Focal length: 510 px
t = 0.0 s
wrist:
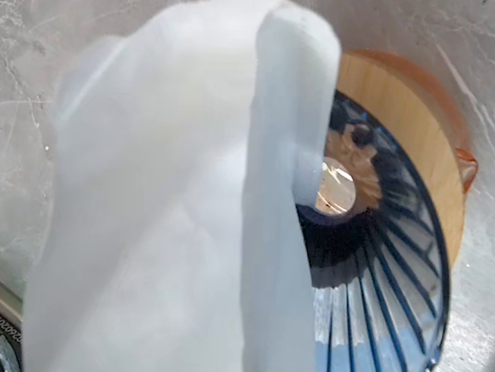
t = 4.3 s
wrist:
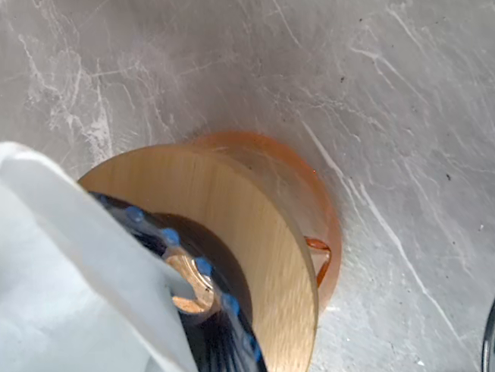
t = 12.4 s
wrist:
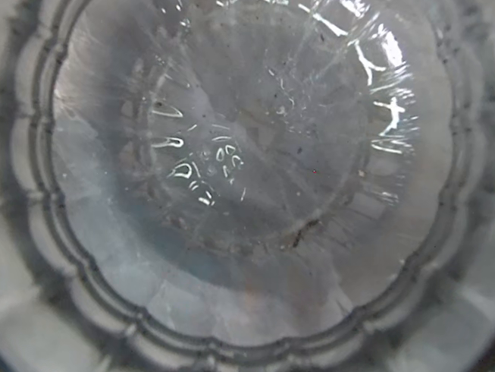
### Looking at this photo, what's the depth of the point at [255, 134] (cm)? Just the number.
14.8

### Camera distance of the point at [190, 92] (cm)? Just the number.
14.7

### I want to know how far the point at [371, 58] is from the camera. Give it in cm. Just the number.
14.5

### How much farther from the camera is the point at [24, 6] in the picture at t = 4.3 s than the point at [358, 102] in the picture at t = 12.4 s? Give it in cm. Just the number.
13.4

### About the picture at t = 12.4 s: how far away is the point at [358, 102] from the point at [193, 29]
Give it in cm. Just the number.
5.2

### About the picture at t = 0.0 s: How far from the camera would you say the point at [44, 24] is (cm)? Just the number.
33.5

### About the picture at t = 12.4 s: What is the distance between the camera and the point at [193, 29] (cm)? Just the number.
14.5

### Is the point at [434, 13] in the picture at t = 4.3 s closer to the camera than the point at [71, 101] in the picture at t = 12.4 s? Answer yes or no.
No.

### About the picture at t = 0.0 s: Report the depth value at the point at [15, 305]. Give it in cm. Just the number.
39.9

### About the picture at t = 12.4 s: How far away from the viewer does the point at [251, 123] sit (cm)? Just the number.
14.8

